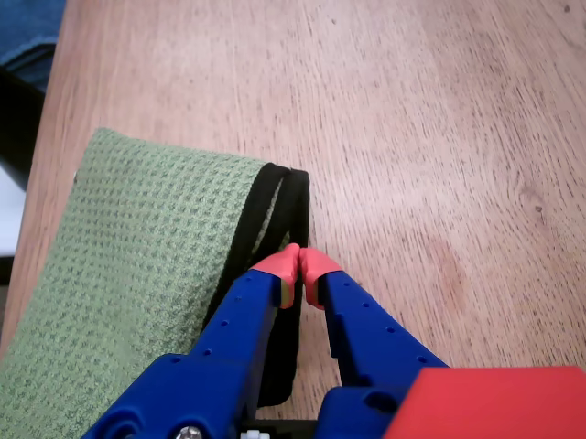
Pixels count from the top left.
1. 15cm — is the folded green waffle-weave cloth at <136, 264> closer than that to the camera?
no
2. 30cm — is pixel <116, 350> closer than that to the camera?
yes
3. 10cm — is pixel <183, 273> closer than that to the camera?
no
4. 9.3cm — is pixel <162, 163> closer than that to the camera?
no
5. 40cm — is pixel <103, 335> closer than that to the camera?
yes
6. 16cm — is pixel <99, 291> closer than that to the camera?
no
